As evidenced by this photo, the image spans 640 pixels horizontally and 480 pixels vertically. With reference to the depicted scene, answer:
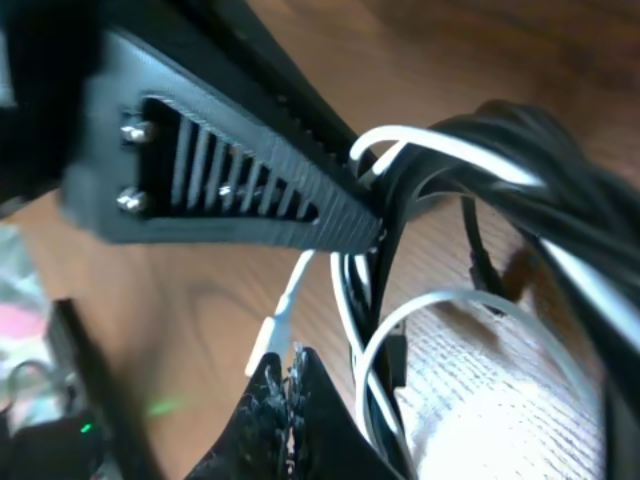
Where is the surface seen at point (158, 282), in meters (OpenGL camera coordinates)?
(-0.146, -0.038, -0.377)

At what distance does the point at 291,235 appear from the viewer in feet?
0.366

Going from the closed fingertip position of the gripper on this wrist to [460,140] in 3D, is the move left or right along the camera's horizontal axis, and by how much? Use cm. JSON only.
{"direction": "right", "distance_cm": 3.6}

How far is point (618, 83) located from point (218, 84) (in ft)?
0.484

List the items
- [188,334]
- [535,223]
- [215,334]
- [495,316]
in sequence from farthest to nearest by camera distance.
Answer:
[188,334], [215,334], [495,316], [535,223]

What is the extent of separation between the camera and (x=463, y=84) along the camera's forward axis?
0.657 feet

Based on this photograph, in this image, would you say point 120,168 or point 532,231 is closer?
point 532,231

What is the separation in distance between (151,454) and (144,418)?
3.1cm

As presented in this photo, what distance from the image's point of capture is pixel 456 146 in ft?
0.277

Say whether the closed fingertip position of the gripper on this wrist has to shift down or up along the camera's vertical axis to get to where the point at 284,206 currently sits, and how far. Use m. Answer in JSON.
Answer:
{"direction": "up", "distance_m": 0.043}

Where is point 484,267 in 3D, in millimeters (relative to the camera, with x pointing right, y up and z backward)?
(69, -12, -190)

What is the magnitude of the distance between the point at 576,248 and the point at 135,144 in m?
0.091

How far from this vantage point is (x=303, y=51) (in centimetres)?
26.8

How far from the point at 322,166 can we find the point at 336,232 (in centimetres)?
1.8

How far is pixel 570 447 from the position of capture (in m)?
0.167

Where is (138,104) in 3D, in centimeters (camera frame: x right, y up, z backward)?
(-4.0, 3.0, -9.2)

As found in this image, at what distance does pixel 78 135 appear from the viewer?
9.8 centimetres

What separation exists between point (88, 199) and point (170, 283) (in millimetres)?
268

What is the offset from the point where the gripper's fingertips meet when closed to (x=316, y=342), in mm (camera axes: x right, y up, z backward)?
(7, -24, -155)

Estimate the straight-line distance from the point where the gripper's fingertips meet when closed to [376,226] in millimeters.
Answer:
46

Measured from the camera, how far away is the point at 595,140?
167mm

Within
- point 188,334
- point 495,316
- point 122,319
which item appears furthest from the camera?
point 122,319

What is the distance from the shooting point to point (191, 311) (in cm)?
33.8

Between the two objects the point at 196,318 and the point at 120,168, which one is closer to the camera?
the point at 120,168

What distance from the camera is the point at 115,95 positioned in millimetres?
90

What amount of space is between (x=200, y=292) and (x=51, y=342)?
0.989ft

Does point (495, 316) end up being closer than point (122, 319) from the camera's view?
Yes
